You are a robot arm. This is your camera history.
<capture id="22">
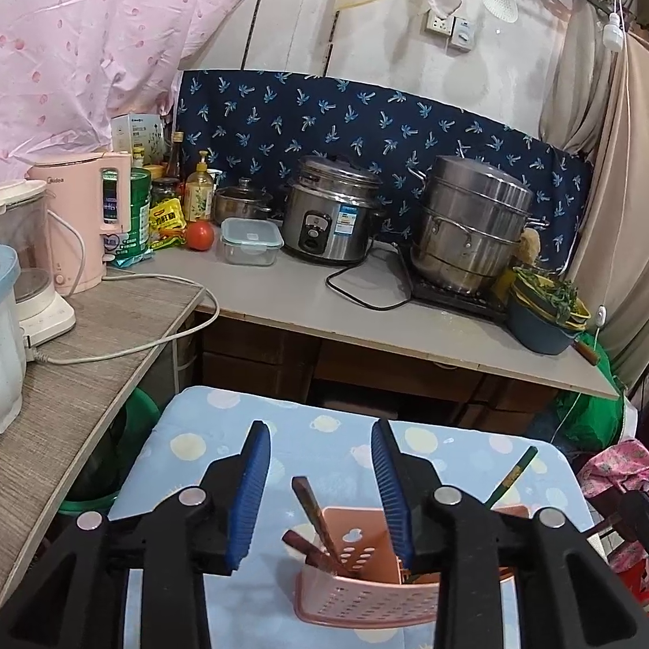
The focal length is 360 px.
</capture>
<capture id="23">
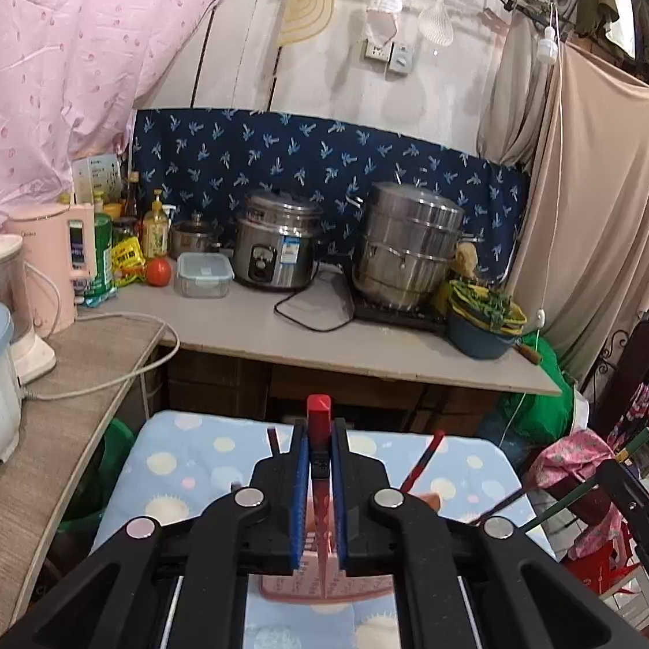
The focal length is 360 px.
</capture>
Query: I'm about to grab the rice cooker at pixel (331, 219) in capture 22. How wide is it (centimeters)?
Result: about 25.0 cm
